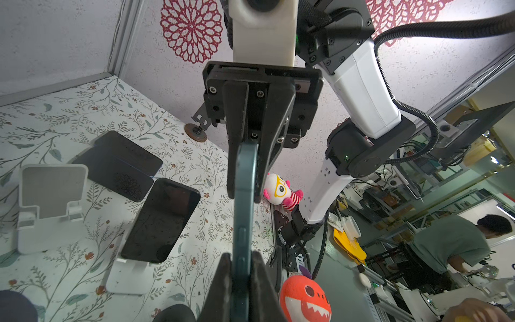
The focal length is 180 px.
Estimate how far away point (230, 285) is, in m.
0.07
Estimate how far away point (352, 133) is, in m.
0.36
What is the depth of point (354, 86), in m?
0.26
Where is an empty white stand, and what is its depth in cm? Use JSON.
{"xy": [51, 200], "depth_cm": 26.2}
